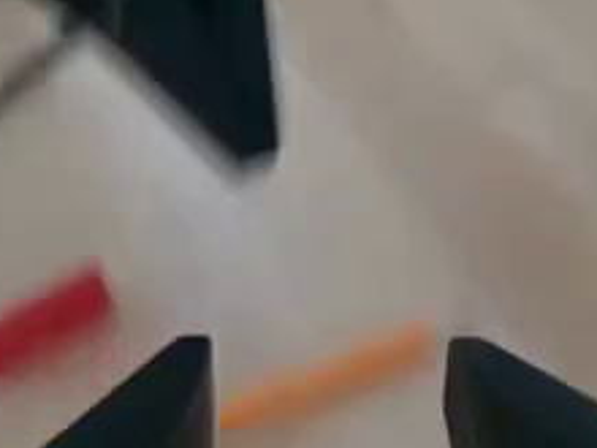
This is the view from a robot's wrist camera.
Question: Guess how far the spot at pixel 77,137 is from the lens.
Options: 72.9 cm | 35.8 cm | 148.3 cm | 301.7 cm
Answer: 35.8 cm

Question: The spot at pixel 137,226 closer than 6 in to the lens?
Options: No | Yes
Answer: No

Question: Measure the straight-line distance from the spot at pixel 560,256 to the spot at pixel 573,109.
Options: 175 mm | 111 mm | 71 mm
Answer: 71 mm

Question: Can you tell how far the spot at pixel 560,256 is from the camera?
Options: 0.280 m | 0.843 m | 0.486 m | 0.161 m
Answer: 0.280 m

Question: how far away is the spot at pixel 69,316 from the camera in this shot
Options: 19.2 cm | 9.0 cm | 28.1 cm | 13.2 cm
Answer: 28.1 cm

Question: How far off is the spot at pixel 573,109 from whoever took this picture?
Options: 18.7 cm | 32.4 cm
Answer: 32.4 cm

